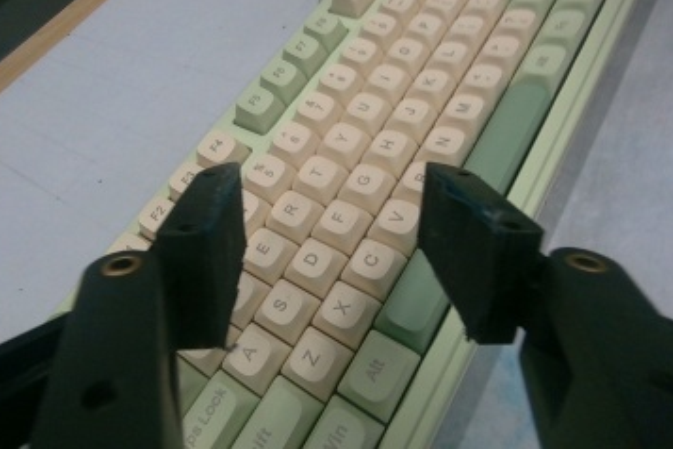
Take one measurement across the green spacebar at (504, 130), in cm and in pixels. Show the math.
Physical size ≈ 1.7 cm
Opposite edges: (489, 122), (531, 144)
Size in pixels = √((531 - 489)² + (144 - 122)²) = 47 px
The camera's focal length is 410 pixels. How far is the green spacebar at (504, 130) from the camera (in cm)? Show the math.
Distance from the camera = focal length × physical size / size in pixels = 410 × 1.7 / 47 = 14.8 cm
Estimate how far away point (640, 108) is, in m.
0.18
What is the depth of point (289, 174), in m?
0.17
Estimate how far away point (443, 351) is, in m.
0.13
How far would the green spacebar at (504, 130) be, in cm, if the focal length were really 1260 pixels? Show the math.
Distance from the camera = focal length × physical size / size in pixels = 1260 × 1.7 / 47 = 45.6 cm
